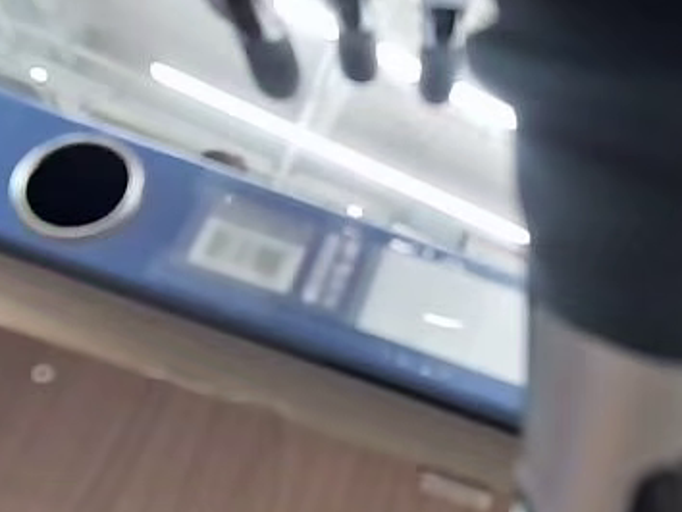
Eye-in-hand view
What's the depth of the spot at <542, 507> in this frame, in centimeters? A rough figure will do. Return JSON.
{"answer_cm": 10}
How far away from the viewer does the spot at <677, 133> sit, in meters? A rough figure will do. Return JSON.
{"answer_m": 0.06}
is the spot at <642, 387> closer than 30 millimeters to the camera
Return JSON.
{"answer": false}
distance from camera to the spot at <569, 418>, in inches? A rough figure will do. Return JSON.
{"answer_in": 3}
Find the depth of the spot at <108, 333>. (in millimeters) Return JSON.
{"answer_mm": 160}
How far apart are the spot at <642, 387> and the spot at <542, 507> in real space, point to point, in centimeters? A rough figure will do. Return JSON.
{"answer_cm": 4}
